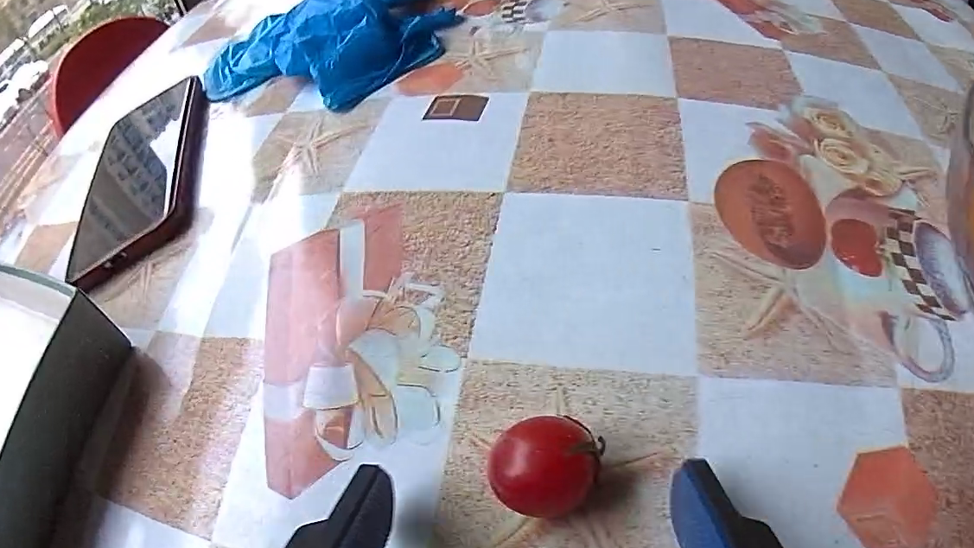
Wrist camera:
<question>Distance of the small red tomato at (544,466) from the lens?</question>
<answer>11.0 cm</answer>
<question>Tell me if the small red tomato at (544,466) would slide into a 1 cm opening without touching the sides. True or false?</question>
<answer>false</answer>
